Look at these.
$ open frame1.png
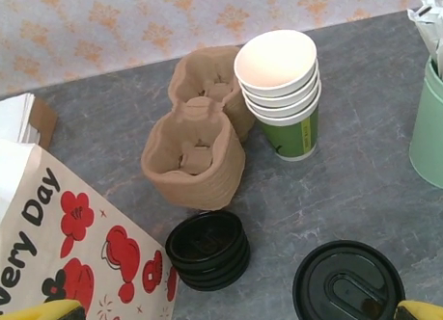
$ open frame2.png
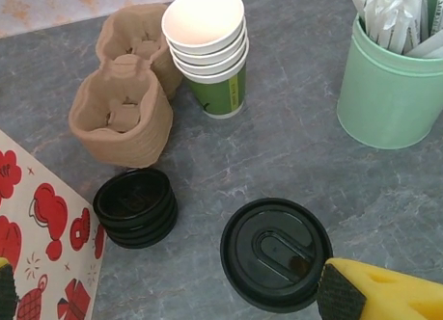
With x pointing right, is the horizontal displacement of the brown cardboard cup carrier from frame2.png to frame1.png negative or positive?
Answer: positive
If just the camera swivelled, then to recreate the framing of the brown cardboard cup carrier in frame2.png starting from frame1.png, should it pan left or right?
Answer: right
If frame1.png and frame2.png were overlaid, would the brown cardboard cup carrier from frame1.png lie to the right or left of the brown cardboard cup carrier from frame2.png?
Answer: right
